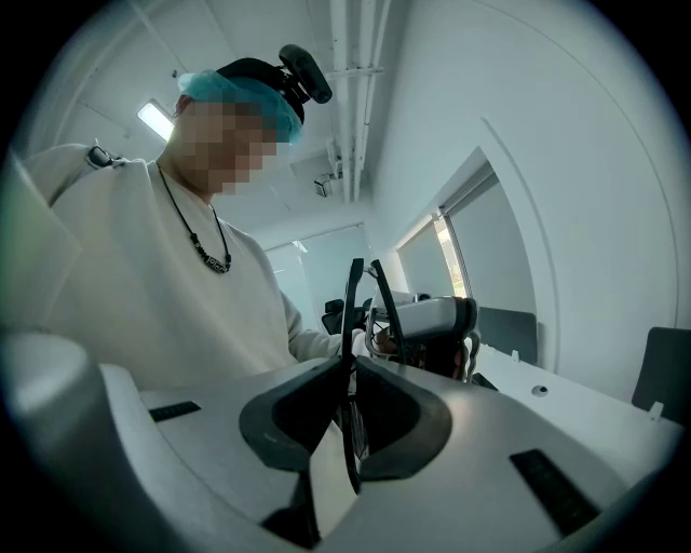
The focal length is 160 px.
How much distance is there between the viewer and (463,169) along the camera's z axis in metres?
0.69

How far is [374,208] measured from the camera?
2.67 meters

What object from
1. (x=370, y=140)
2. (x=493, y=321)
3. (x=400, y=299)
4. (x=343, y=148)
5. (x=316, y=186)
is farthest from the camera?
(x=316, y=186)

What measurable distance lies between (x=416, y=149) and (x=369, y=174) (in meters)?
1.57

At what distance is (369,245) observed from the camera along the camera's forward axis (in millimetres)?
2647

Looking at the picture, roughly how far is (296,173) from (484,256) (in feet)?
10.43

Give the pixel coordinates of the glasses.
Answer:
[353,292]

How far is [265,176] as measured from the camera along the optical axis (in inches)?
102.07

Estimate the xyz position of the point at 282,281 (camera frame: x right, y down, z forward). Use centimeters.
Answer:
(-115.4, 8.4, 273.2)

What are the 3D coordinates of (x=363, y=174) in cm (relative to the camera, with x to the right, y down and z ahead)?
(27.8, -182.0, 258.6)

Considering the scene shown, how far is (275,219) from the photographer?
2.73m

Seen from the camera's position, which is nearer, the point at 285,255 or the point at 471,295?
the point at 471,295

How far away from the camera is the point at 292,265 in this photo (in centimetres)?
273.3

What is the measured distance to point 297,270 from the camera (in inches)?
107.29

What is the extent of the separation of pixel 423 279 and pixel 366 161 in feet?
6.66

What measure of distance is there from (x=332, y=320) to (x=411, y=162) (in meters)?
2.05

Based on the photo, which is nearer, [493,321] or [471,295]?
[493,321]

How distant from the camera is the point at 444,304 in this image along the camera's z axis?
0.342 ft
